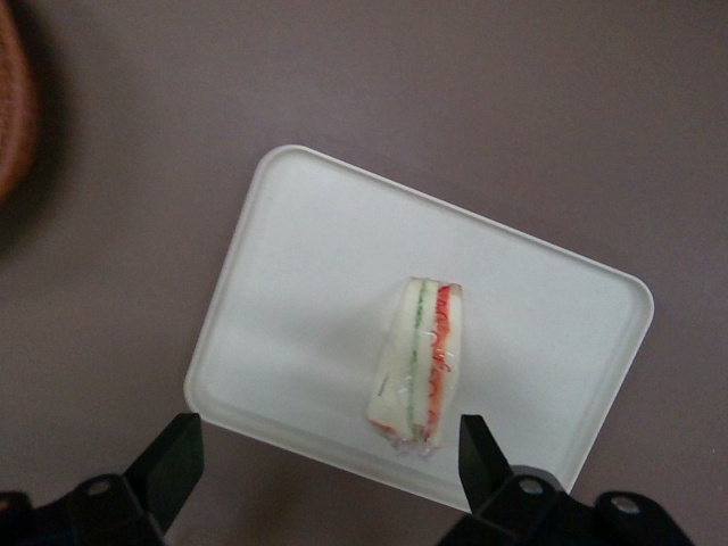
Operator: Any smooth tray in view? Reply YES or NO.
Robot: YES.
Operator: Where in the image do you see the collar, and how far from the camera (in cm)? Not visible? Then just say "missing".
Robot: missing
